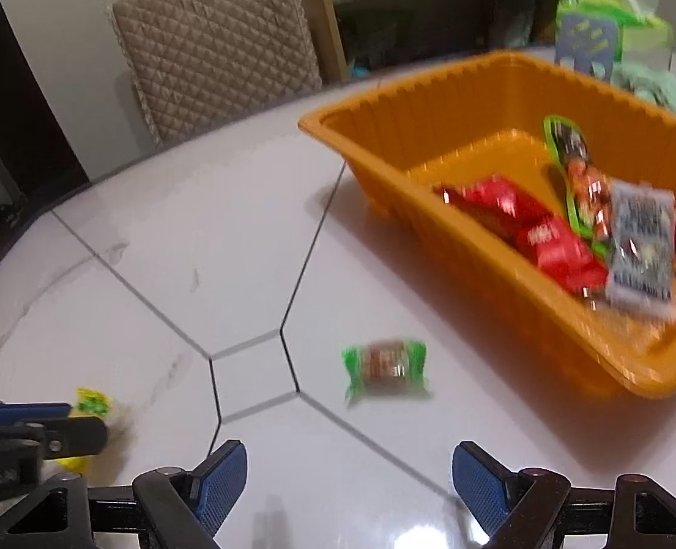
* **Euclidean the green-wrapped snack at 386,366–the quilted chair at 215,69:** 984 mm
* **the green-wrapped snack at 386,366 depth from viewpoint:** 209 mm
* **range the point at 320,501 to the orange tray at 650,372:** 145 mm
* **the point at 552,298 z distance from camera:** 154 mm
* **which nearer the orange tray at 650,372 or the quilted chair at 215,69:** the orange tray
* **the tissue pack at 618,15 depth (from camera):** 399 mm
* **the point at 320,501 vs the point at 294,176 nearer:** the point at 320,501
